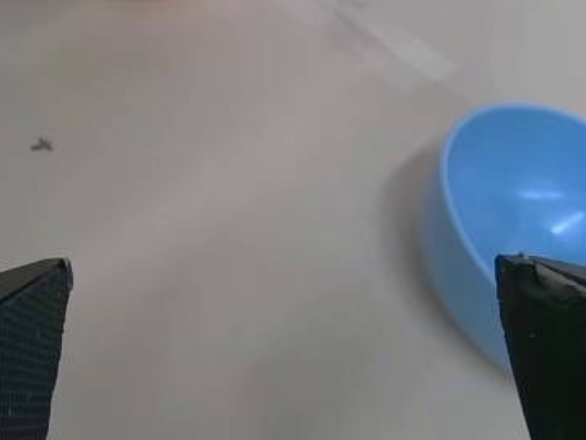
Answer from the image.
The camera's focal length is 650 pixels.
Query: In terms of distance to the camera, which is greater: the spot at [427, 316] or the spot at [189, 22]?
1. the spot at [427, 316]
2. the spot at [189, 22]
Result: 2. the spot at [189, 22]
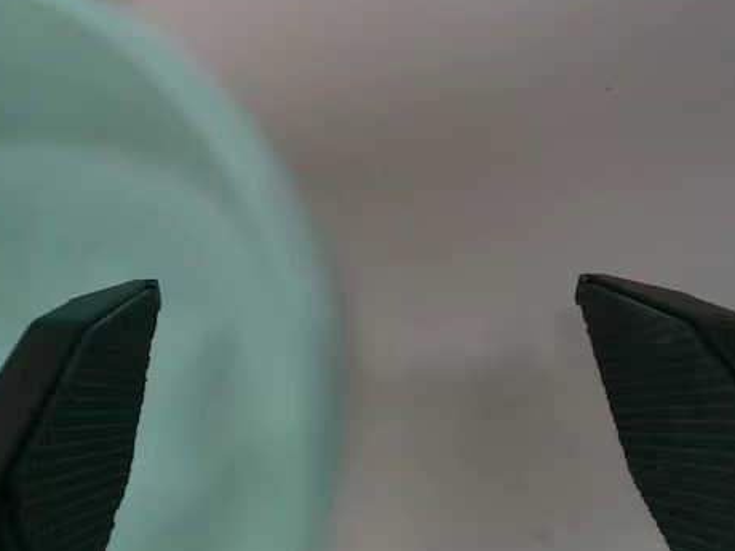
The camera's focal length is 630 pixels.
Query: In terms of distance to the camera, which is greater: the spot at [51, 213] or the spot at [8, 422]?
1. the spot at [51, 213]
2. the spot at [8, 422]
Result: 1. the spot at [51, 213]
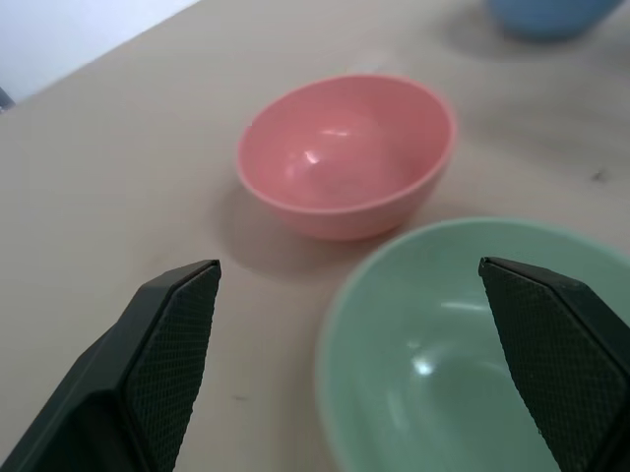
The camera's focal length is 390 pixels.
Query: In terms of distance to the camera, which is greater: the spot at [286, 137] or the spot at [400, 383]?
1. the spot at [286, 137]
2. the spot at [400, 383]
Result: 1. the spot at [286, 137]
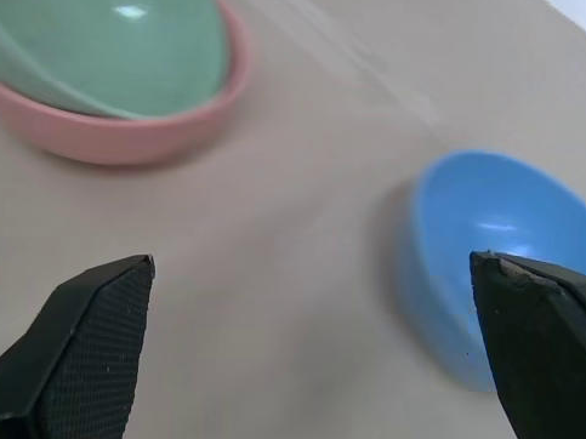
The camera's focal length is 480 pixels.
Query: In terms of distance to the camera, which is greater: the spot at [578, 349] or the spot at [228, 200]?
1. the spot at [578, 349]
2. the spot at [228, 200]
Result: 2. the spot at [228, 200]
